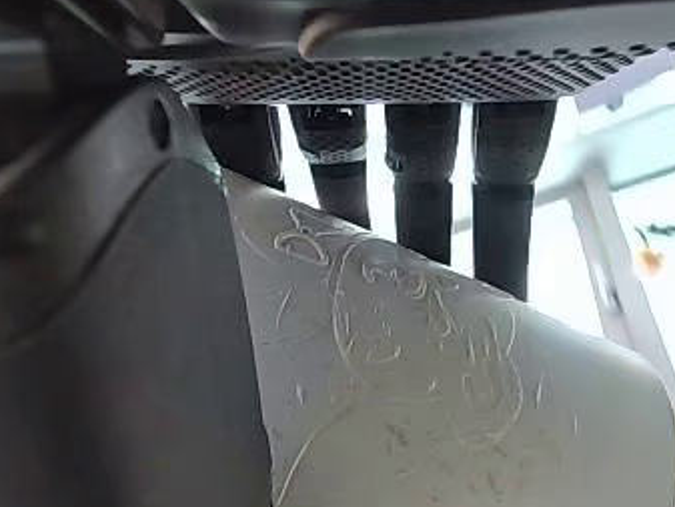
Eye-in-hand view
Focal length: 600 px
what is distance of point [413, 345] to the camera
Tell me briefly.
Roughly 98 millimetres.
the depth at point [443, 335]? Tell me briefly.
100 millimetres or so.
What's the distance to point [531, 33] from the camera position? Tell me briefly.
The camera is 60 millimetres from point [531, 33].
